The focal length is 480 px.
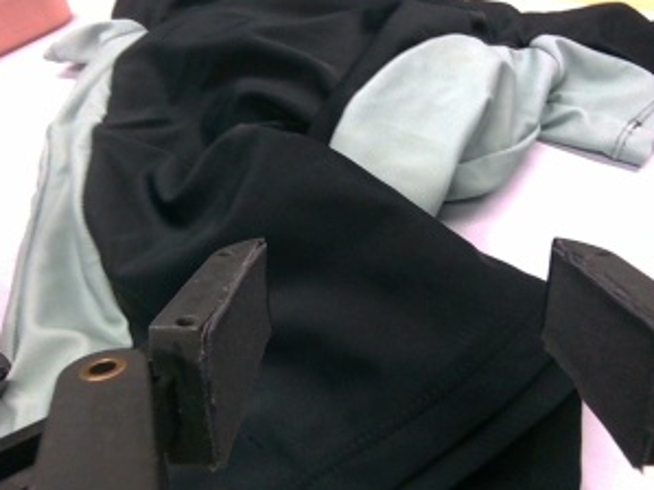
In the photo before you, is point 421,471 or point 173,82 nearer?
point 421,471

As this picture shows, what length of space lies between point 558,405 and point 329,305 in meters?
0.075

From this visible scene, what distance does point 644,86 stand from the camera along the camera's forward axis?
9.15 inches

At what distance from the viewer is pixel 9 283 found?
0.229 metres

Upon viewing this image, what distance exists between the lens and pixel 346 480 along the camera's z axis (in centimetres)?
11.6

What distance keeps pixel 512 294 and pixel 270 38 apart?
0.190 metres

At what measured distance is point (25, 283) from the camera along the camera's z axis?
216 millimetres

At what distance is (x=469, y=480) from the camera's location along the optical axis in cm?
12.2

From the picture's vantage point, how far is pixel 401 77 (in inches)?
7.58

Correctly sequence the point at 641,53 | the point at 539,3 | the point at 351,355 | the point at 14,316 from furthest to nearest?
the point at 539,3 > the point at 641,53 > the point at 14,316 > the point at 351,355

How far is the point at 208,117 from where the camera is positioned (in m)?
0.252

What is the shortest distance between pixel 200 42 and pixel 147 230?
128 mm

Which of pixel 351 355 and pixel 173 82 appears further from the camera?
pixel 173 82

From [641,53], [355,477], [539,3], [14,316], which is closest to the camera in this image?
[355,477]

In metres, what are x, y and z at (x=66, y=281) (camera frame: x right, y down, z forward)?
(-0.113, 0.016, 0.217)

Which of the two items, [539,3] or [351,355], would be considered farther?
[539,3]

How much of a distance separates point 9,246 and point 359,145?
0.608 feet

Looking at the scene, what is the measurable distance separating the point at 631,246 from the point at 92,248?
0.226 metres

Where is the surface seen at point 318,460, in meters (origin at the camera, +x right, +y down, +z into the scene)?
(-0.002, 0.055, 0.122)

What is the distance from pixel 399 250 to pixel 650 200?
4.94 inches

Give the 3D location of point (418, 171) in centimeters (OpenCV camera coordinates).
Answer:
(3.5, -2.8, 17.6)

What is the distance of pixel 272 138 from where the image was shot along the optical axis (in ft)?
0.579

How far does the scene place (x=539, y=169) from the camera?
0.727 ft
